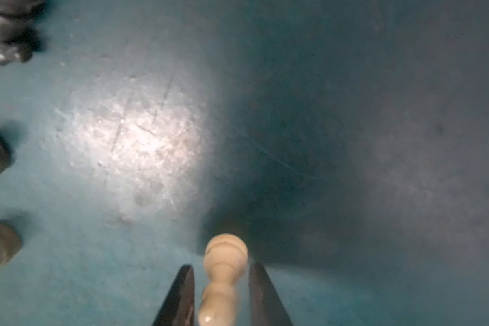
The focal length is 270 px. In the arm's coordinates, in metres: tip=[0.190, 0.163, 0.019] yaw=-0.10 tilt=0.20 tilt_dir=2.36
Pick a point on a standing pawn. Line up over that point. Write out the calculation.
Standing pawn: at (223, 280)
Going straight down, the gripper lands at: (213, 284)
Gap right in the image ~ 0.003 m
Gap up in the image ~ 0.008 m
Image right, in the arm's axes = (cos(yaw), sin(yaw)) = (cos(-0.10), sin(-0.10)) = (0.995, -0.100)
Image up, in the arm's axes = (-sin(yaw), cos(yaw)) = (0.100, 0.995)
Move = gap right * image right + gap up * image up = 0.003 * (0.995, -0.100) + 0.008 * (0.100, 0.995) = (0.004, 0.008) m
Goal = tip + move = (0.190, 0.163) + (0.004, 0.008) = (0.194, 0.171) m
Distance to move = sqrt(0.004**2 + 0.008**2) = 0.009 m
Lined up already (within 0.02 m)? 0.009 < 0.02, so yes
